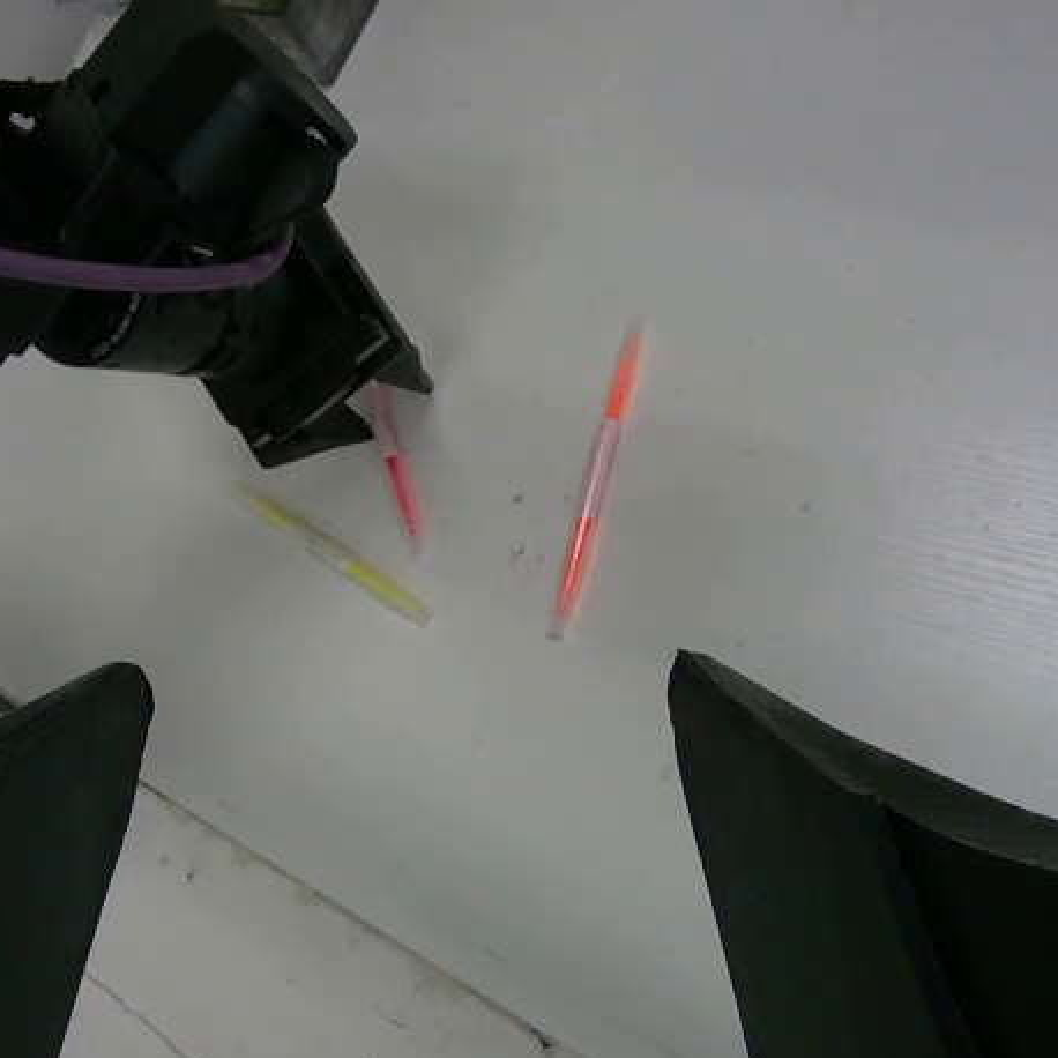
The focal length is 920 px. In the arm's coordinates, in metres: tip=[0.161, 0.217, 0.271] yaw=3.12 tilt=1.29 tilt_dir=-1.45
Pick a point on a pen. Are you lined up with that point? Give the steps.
Pen: pixel (333, 553)
Spot straight below the gripper: (714, 821)
Gap right in the image ≈ -0.174 m
Gap up in the image ≈ 0.144 m
Image right, in the arm's axes = (cos(yaw), sin(yaw)) = (cos(3.12), sin(3.12)) = (-1.000, 0.022)
Image up, in the arm's axes = (-sin(yaw), cos(yaw)) = (-0.022, -1.000)
Move = gap right · image right + gap up · image up = -0.174 · (-1.000, 0.022) + 0.144 · (-0.022, -1.000) = (0.171, -0.148) m
Goal = tip + move = (0.161, 0.217) + (0.171, -0.148) = (0.332, 0.069) m
Distance to move = √(0.171² + (-0.148)²) = 0.226 m
Lined up (within 0.02 m)? 0.226 ≥ 0.02, so no
